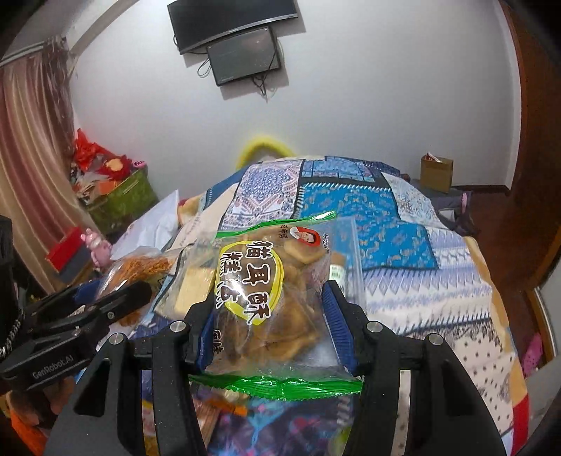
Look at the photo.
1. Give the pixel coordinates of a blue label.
no blue label visible
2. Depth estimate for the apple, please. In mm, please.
can't see any apple
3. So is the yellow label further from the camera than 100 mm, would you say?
nope
